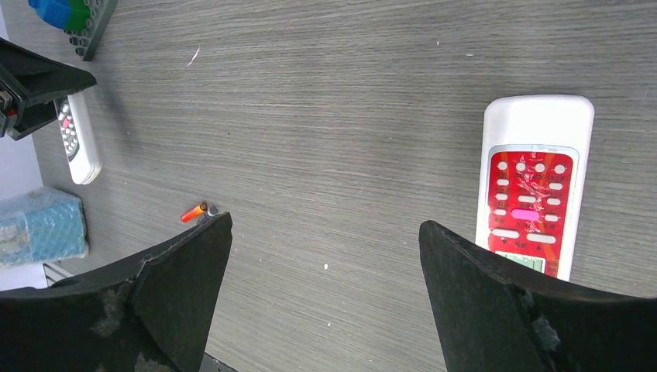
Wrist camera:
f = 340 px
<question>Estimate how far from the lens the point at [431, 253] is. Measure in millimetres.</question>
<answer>I'd say 133 millimetres.</answer>
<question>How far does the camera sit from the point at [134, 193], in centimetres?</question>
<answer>Depth: 44.5 centimetres.</answer>
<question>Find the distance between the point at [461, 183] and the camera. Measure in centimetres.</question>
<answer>I'd estimate 23.1 centimetres.</answer>
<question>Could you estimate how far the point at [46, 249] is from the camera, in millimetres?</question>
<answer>Around 500 millimetres.</answer>
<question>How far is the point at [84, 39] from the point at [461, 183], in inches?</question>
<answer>It comes to 18.0 inches.</answer>
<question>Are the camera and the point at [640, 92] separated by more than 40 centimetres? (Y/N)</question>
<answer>N</answer>
